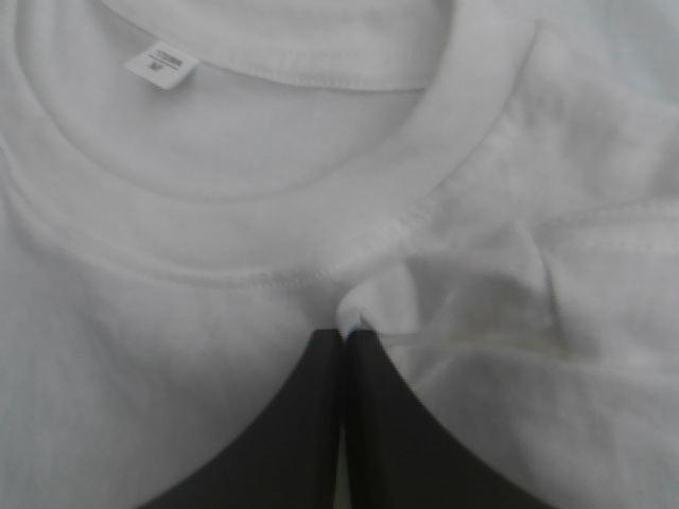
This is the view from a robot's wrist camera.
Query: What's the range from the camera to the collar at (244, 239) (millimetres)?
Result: approximately 144 millimetres
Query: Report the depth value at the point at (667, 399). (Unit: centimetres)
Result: approximately 11.5 centimetres
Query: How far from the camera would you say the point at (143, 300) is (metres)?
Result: approximately 0.145 metres
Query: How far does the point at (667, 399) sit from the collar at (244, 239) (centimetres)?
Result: approximately 10.7 centimetres
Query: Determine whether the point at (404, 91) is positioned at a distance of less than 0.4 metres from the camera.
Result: yes
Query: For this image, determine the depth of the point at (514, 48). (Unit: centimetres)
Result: approximately 14.1 centimetres
